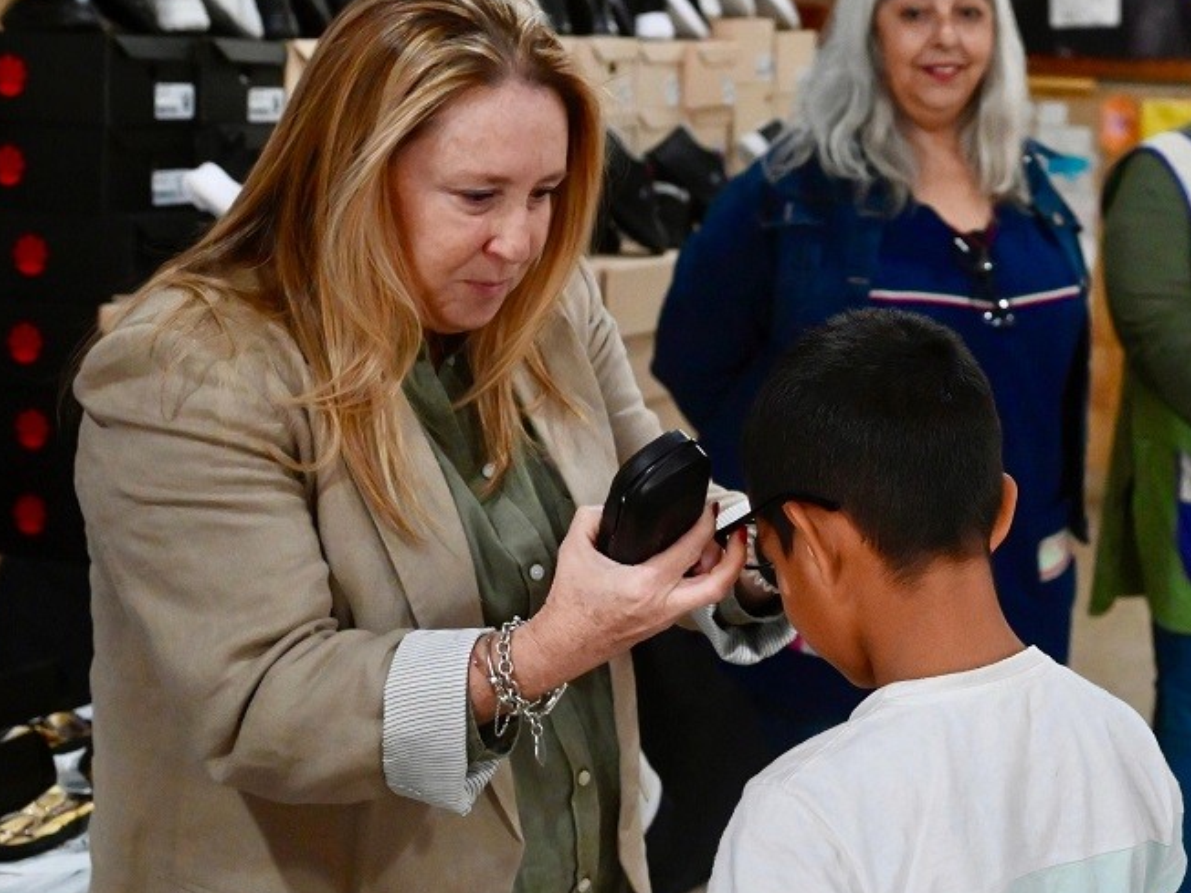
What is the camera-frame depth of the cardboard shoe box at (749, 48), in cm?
501.6
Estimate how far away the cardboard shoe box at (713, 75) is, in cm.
466.8
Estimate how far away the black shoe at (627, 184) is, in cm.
394.7
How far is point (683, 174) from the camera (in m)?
4.293
